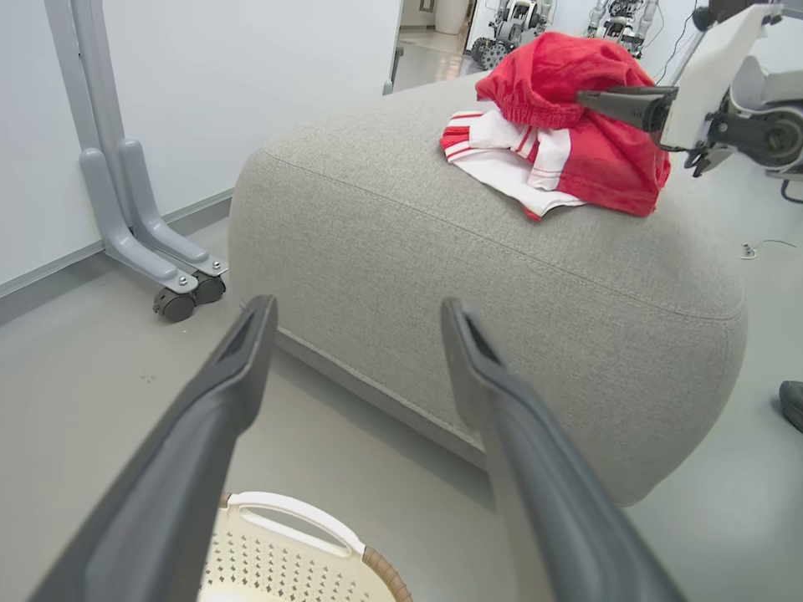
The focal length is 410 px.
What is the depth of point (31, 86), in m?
0.52
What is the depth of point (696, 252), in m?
0.35
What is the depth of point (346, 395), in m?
0.61
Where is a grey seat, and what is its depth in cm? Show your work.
Pixel: (481, 277)
Edge pixels: (245, 163), (733, 386)
Apparent span = √((733 - 245)² + (386 - 163)²) = 537 px
Actual span ≈ 51.7 cm
Distance = focal length × actual span / apparent span = 410 × 51.7 / 537 = 39.5 cm
